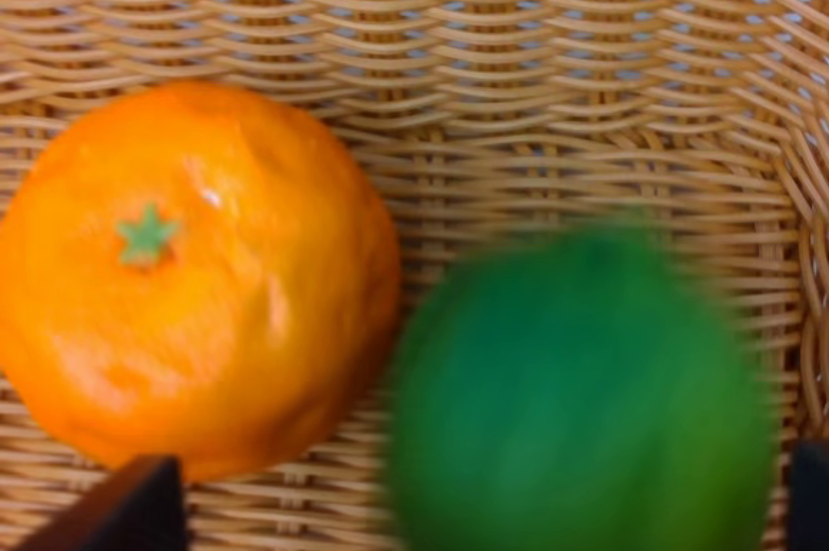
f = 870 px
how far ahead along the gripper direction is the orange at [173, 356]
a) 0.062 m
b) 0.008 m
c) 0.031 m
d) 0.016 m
c

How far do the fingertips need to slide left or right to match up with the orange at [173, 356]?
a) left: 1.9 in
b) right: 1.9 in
a

